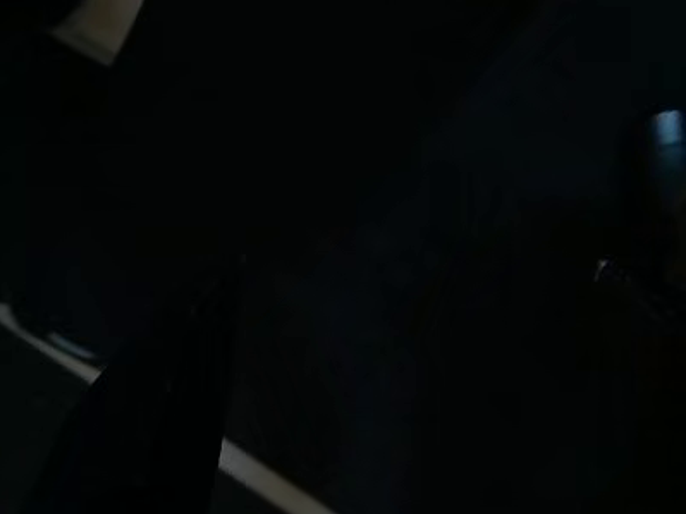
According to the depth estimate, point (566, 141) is 59.0 cm from the camera.
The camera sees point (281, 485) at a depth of 73.6 cm.
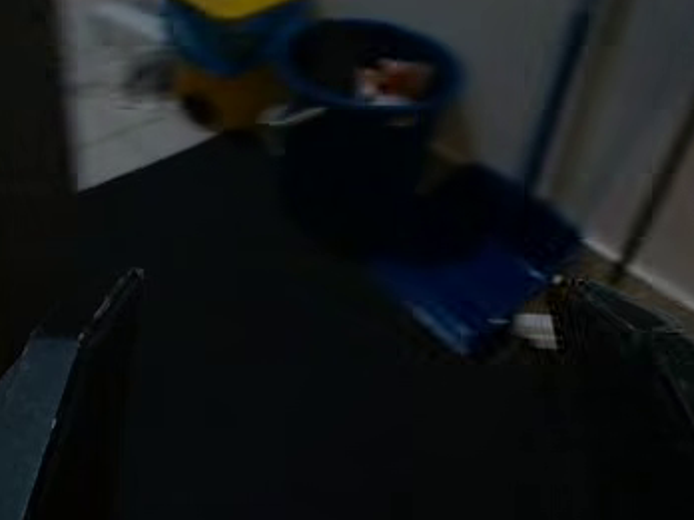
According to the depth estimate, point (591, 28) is 113.3 cm from the camera.
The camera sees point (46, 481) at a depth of 7.1 cm.
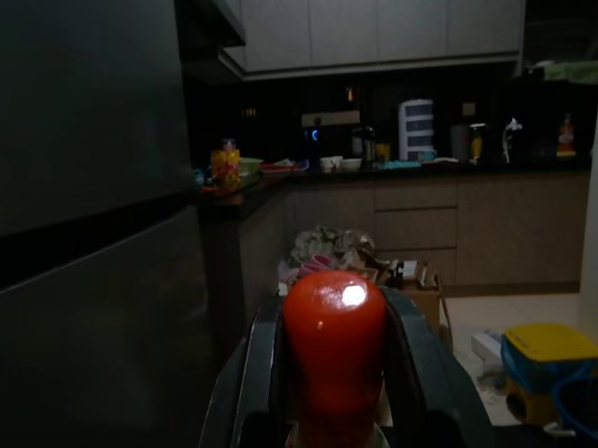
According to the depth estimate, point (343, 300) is 8.6 cm from the camera.
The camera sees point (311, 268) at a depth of 142.9 cm.
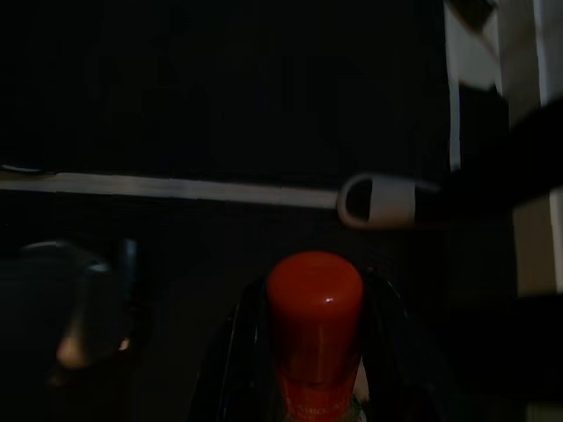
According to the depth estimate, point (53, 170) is 60.2 cm from the camera.
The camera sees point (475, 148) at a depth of 85.2 cm.
